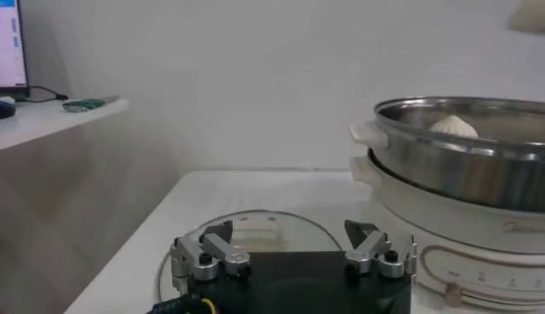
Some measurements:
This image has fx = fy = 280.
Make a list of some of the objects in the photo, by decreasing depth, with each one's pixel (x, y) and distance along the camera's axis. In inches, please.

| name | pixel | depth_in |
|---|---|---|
| green packet | [70, 106] | 20.1 |
| black computer mouse | [7, 109] | 18.0 |
| white electric cooker | [471, 253] | 12.7 |

